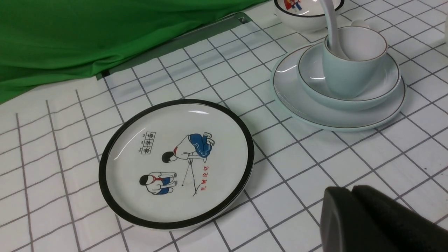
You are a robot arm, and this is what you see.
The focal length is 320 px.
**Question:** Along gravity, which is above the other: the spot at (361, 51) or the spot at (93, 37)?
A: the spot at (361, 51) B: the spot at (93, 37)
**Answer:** A: the spot at (361, 51)

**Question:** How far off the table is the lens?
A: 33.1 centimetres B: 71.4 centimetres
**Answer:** A: 33.1 centimetres

